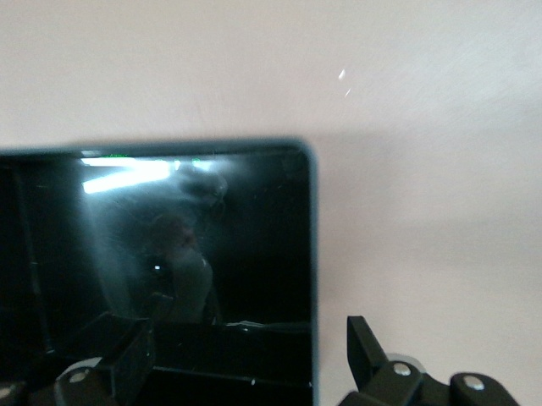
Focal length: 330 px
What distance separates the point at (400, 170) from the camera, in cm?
25.5
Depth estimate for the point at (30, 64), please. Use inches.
11.8
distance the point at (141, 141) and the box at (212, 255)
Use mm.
118
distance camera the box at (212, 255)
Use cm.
28.4
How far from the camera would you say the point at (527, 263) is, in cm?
24.9
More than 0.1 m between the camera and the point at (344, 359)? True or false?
true
